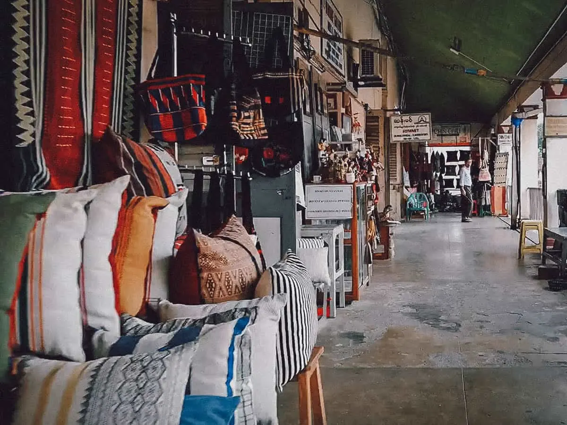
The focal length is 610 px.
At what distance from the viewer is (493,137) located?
1706cm

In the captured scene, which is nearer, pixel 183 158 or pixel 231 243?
pixel 231 243

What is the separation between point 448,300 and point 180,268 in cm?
397

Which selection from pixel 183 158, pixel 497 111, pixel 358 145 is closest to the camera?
pixel 183 158

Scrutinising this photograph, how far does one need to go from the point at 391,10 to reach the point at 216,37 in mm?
8863

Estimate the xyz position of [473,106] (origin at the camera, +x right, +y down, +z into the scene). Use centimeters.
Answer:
(561, -312, 1805)

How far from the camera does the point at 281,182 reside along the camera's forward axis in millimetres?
3619

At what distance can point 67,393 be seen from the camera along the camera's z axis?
1221 mm

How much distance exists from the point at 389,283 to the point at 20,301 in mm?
5232

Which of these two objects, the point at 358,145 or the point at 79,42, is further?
the point at 358,145

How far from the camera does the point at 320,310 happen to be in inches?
187

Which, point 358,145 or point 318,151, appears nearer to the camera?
point 318,151

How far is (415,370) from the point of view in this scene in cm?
343

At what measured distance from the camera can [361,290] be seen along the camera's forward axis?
575 cm

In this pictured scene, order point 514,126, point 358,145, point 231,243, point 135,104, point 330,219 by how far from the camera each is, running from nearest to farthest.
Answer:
point 231,243, point 135,104, point 330,219, point 358,145, point 514,126

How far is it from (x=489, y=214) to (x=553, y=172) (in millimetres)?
8497

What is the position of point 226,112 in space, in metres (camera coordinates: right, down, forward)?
(-0.27, -0.48, 2.92)

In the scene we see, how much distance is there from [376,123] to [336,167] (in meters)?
6.18

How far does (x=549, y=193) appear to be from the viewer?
26.6ft

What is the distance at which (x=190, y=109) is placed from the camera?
248cm

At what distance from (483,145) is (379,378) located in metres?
16.3

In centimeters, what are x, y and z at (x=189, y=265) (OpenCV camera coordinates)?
(-29, 16, 187)

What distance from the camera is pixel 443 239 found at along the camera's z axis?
1040 centimetres
